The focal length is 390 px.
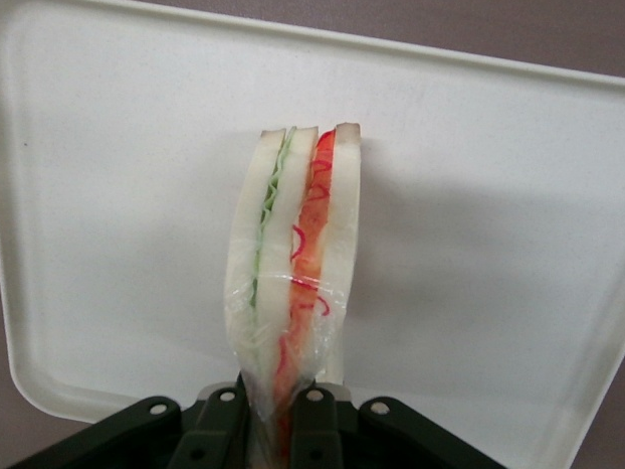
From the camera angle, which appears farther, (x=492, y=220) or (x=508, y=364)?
(x=508, y=364)

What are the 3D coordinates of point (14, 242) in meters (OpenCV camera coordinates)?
(-0.187, 0.005, 0.243)

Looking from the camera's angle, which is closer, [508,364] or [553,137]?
[553,137]

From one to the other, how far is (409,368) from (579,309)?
10.7cm

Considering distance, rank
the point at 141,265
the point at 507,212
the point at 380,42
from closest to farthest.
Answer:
the point at 380,42
the point at 507,212
the point at 141,265

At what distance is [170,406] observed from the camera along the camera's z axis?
0.110 meters

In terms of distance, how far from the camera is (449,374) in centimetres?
25.0

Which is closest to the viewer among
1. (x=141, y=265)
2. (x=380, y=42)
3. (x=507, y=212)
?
(x=380, y=42)

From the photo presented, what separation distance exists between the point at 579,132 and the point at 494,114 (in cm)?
4.5

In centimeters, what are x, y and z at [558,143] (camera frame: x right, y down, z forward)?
(12.9, -4.8, 20.3)

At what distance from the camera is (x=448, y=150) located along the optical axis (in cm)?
20.9

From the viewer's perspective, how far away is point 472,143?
0.679 ft

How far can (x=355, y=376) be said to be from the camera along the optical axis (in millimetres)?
256

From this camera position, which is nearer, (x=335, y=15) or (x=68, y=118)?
(x=335, y=15)

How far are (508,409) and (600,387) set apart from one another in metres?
0.056

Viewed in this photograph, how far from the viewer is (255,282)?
139mm

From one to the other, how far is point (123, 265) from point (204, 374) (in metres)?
0.091

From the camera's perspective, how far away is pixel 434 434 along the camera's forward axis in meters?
0.097

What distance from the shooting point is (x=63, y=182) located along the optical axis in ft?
0.760

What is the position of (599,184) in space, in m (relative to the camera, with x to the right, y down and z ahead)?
(0.154, -0.027, 0.208)

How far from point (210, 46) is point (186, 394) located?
0.731 ft

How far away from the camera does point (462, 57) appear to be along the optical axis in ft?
0.634

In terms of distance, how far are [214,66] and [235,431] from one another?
17.9cm
